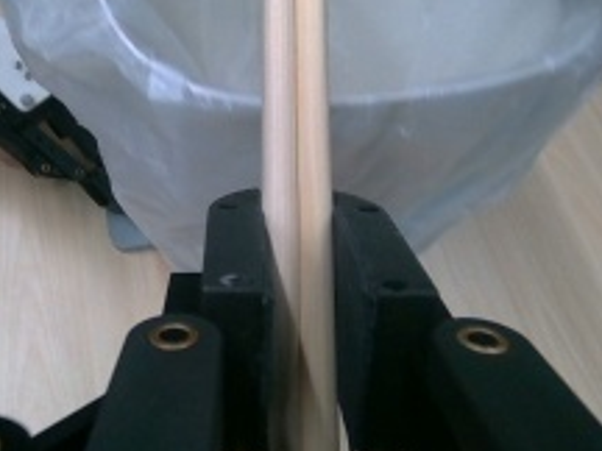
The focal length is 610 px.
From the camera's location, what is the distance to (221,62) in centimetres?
36.1

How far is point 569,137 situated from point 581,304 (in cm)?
14.7

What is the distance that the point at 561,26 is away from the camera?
24.9 centimetres

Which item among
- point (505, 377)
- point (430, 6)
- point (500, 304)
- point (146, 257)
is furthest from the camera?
point (500, 304)

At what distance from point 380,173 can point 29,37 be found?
0.14 m

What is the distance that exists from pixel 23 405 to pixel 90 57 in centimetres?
25.9

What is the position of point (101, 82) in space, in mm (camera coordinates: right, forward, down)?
(-70, 203, -50)

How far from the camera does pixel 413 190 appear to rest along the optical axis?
0.26m

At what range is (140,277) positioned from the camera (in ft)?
1.35

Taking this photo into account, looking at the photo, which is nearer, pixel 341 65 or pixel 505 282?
pixel 341 65

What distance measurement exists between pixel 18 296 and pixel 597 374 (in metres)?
0.40

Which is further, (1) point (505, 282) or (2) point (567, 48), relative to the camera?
(1) point (505, 282)

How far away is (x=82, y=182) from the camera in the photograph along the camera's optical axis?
15.11 inches

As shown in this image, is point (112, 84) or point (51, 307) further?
point (51, 307)

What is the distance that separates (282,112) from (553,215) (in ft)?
1.43

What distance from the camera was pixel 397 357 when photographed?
0.07 m

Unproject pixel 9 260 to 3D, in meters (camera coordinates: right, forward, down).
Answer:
(-0.201, 0.399, 0.024)

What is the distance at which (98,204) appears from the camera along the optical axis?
1.305 ft

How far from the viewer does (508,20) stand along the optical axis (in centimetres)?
29.0

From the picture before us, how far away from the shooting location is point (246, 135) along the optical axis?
20.5cm

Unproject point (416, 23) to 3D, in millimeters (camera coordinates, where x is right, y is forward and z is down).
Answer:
(69, 372, -123)

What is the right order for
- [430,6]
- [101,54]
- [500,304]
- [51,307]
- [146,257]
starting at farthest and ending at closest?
[500,304]
[146,257]
[51,307]
[430,6]
[101,54]

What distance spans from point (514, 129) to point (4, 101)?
0.27 metres
